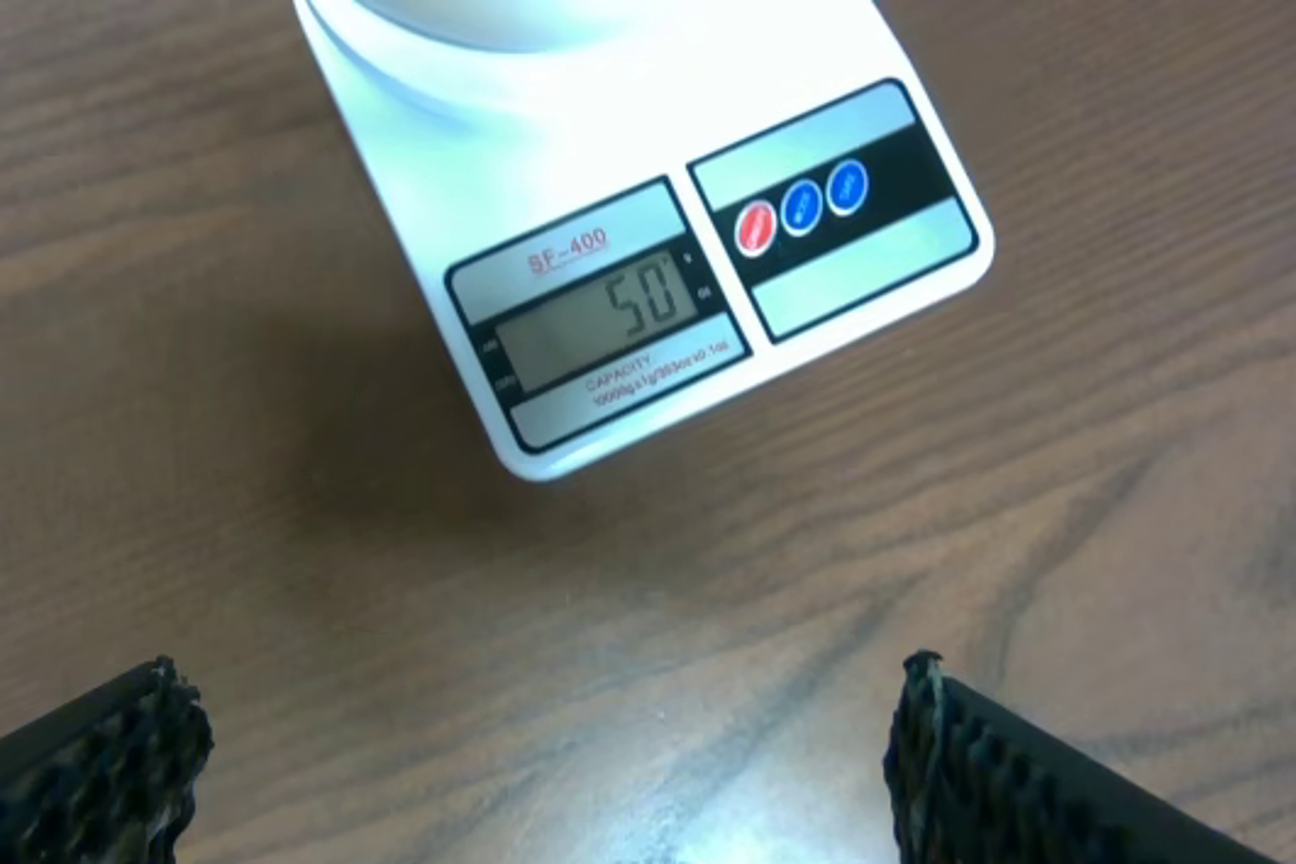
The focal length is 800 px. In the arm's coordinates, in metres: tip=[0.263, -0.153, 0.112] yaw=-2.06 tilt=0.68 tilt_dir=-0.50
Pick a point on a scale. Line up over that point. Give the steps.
Scale: at (679, 196)
Where the gripper would land: (547, 666)
Gap right in the image ≈ 0.034 m
Gap up in the image ≈ 0.125 m
Image right, in the arm's axes = (cos(yaw), sin(yaw)) = (cos(-2.06), sin(-2.06)) = (-0.470, -0.883)
Image up, in the arm's axes = (-sin(yaw), cos(yaw)) = (0.883, -0.470)
Move = gap right * image right + gap up * image up = 0.034 * (-0.470, -0.883) + 0.125 * (0.883, -0.470) = (0.094, -0.089) m
Target = tip + move = (0.263, -0.153) + (0.094, -0.089) = (0.357, -0.242) m
Length of the move = sqrt(0.094^2 + (-0.089)^2) = 0.129 m
Lined up before moving (within 0.02 m)? 0.129 >= 0.02, so no
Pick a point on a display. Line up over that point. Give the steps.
Display: at (621, 308)
Where the gripper would land: (547, 666)
Gap right in the image ≈ 0.018 m
Gap up in the image ≈ 0.094 m
Image right, in the arm's axes = (cos(yaw), sin(yaw)) = (cos(-2.06), sin(-2.06)) = (-0.470, -0.883)
Image up, in the arm's axes = (-sin(yaw), cos(yaw)) = (0.883, -0.470)
Move = gap right * image right + gap up * image up = 0.018 * (-0.470, -0.883) + 0.094 * (0.883, -0.470) = (0.075, -0.060) m
Target = tip + move = (0.263, -0.153) + (0.075, -0.060) = (0.338, -0.213) m
Length of the move = sqrt(0.075^2 + (-0.060)^2) = 0.096 m
Lined up before moving (within 0.02 m)? 0.096 >= 0.02, so no
